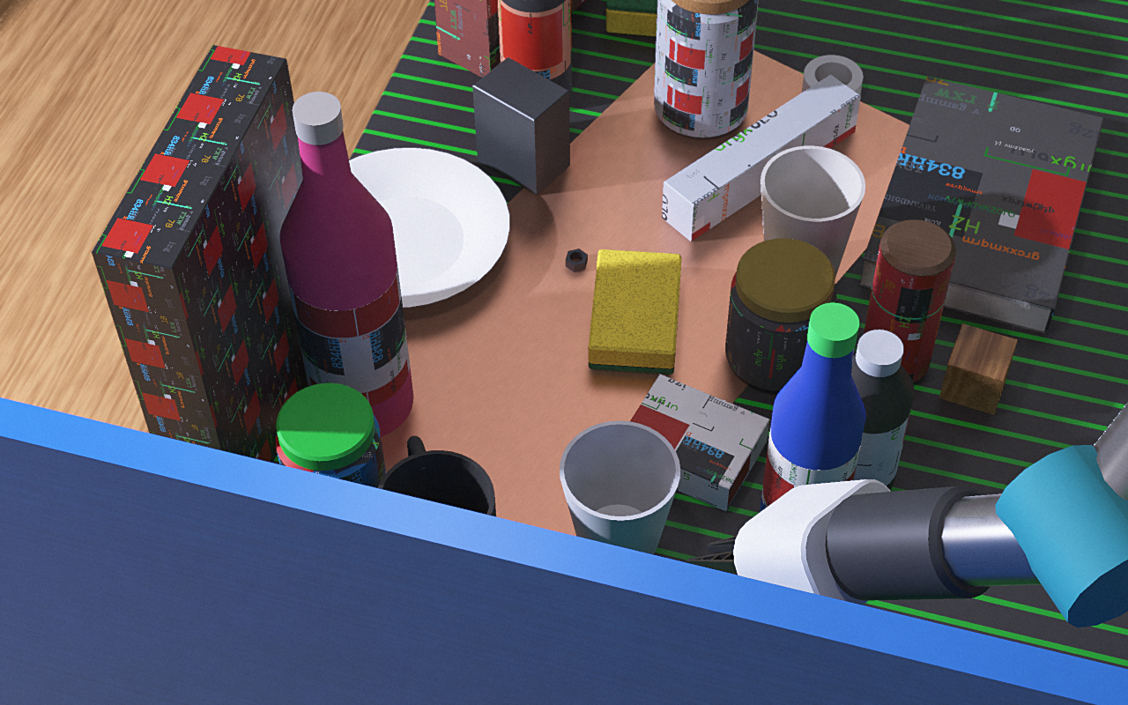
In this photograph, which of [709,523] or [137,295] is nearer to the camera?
[137,295]

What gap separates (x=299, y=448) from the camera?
1.194m

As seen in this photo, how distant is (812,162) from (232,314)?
46.9 centimetres

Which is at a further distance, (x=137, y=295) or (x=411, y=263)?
(x=411, y=263)

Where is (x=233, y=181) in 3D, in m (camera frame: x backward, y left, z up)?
(-1.145, 0.208, 0.107)

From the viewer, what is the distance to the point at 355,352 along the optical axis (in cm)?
126.6

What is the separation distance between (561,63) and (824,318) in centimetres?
49.0

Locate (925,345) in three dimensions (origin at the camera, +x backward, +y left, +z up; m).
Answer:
(-1.339, -0.265, 0.005)

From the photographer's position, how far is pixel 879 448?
125.5 centimetres

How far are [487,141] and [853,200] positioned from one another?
1.014 ft

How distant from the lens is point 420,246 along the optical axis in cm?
146.0

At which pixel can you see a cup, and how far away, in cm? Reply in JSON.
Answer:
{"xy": [619, 484], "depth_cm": 129.0}

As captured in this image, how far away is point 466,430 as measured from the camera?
4.435 feet

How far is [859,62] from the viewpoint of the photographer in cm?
159.6

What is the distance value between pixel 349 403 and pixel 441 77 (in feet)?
1.519

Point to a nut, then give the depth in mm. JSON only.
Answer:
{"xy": [576, 256], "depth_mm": 1453}

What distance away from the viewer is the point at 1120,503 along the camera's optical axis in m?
0.855

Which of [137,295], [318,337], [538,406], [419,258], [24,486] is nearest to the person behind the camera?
[24,486]

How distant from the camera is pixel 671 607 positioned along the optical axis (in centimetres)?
78.5
